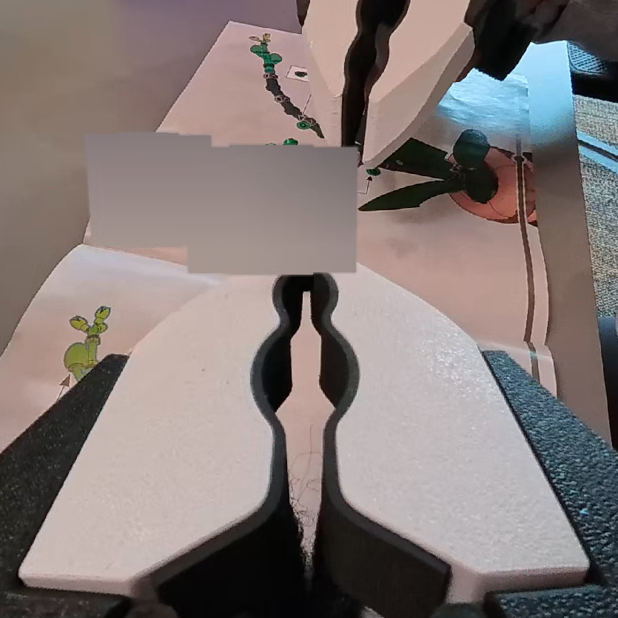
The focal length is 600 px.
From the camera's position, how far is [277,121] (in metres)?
0.290

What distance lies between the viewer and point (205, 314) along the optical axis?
105 mm

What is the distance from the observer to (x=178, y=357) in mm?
95

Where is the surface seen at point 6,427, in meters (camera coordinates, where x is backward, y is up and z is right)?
(-0.177, -0.035, -0.090)

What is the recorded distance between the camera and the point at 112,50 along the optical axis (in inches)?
12.46

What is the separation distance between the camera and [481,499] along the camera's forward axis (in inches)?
2.85

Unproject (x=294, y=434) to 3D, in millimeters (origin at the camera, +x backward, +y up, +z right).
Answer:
(-185, -39, -5)

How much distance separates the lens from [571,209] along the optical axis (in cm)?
27.0

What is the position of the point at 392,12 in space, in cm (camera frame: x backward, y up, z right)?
(-23.2, 11.7, 3.2)

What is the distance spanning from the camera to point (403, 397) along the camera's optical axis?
0.286 ft

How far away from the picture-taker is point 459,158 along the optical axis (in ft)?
0.935

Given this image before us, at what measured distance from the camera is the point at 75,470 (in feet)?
0.252
